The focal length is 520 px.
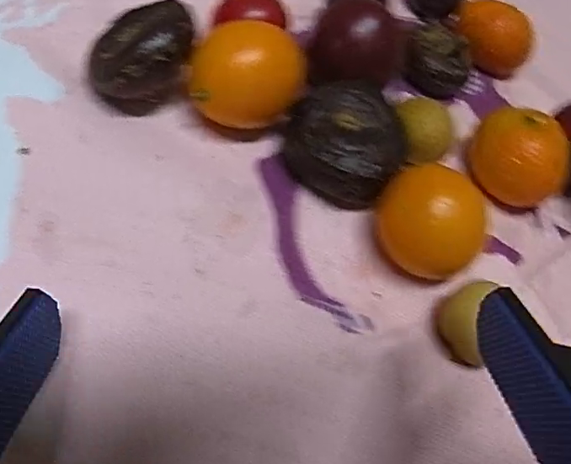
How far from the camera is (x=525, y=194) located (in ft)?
0.60

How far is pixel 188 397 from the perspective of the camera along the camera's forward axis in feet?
0.41

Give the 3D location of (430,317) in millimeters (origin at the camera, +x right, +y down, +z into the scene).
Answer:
(45, 28, 158)

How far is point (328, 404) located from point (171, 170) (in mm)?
86

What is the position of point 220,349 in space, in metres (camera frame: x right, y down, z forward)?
(-0.017, 0.032, 0.136)

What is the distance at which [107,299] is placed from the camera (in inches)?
5.25

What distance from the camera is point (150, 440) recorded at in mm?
118

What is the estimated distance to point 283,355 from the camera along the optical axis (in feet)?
0.46

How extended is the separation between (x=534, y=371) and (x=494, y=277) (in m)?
0.09

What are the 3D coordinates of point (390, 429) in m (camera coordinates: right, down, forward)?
(0.029, 0.056, 0.136)

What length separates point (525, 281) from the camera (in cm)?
17.5

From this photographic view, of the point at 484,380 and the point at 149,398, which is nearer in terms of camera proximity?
the point at 149,398

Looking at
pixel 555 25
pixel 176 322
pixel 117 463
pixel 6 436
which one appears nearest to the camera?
pixel 6 436

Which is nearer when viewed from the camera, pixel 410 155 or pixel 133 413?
pixel 133 413

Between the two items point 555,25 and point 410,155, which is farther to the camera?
point 555,25

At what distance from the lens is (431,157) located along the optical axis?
184 millimetres

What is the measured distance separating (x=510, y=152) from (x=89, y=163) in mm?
148

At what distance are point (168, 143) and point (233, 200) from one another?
0.03 metres

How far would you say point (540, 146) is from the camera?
6.98 inches

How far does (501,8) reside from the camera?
0.22m

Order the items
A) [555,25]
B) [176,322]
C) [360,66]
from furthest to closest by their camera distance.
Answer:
[555,25] > [360,66] > [176,322]

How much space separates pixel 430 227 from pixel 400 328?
0.03 metres

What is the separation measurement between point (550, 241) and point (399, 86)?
93mm
